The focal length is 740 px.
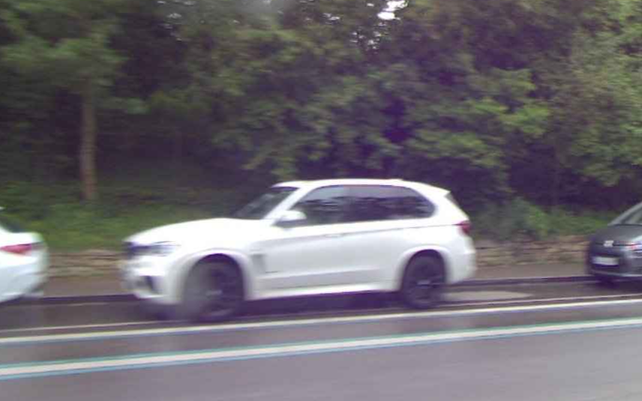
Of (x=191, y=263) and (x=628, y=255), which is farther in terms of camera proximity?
(x=628, y=255)

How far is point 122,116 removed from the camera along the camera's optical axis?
15670 mm

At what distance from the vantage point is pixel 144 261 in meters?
9.03

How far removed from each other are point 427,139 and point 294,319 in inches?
261

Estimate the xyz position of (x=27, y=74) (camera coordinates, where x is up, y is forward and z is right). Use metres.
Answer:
(2.27, 14.47, -5.45)

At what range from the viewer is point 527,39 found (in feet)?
61.9

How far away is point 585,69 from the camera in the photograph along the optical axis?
1689 centimetres

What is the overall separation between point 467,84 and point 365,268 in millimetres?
7392

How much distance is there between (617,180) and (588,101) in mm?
4540

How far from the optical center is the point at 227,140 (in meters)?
14.8

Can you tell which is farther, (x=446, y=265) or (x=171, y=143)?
(x=171, y=143)

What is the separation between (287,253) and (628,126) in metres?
10.9

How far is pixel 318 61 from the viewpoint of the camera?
618 inches

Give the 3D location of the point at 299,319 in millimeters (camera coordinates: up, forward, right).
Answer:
(-1448, 9431, -251)

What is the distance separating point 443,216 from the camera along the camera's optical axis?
10.5 meters

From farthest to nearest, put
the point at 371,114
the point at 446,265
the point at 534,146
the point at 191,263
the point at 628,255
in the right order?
the point at 534,146, the point at 371,114, the point at 628,255, the point at 446,265, the point at 191,263

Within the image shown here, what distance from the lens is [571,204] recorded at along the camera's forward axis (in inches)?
721

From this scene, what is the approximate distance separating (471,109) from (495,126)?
1.37 meters

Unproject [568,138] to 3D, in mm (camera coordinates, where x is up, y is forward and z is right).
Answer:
(1424, 16994, 5865)

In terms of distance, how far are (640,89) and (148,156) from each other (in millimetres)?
11743

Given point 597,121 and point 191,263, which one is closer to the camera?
point 191,263

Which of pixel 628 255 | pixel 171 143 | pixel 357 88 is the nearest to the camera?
pixel 628 255

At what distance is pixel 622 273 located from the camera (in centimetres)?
1232
